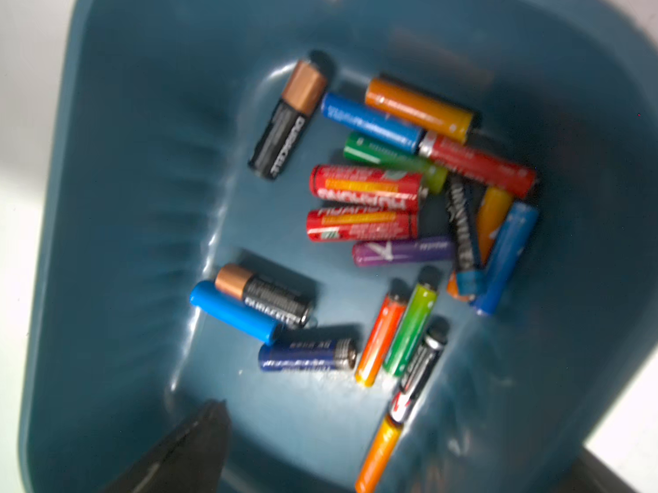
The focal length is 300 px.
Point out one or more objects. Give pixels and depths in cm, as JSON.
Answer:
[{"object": "batteries", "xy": [367, 201], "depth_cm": 12.4}]

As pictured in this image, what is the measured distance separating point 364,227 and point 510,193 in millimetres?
58

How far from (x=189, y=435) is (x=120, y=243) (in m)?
0.094

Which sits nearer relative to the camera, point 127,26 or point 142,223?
point 127,26

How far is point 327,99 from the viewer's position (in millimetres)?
124

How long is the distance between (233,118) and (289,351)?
109 mm

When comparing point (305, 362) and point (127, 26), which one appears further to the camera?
point (305, 362)

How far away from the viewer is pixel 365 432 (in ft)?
0.492

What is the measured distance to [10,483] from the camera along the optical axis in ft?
0.903

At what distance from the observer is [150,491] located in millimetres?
69

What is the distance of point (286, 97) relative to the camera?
12.7 centimetres

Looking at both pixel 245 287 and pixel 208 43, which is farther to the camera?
pixel 245 287

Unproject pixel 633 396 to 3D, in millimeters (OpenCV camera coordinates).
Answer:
(123, 56, 107)

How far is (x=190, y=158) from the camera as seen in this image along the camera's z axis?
150 millimetres

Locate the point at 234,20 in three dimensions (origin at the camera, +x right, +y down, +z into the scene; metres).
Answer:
(-0.036, -0.083, 0.122)

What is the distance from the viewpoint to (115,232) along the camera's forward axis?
139 millimetres

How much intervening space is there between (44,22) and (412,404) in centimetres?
26.9

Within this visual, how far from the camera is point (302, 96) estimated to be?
0.125 metres
